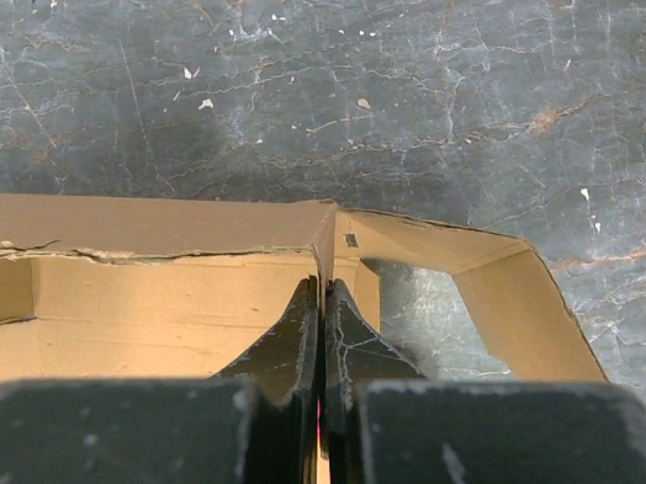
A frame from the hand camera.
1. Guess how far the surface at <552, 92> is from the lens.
approximately 31.2 cm
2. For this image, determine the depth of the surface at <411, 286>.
approximately 34.3 cm
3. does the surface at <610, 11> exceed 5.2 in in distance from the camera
yes
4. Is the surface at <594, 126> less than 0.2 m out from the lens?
no
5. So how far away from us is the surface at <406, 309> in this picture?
approximately 34.6 cm
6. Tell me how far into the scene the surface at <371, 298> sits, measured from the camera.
approximately 34.0 cm
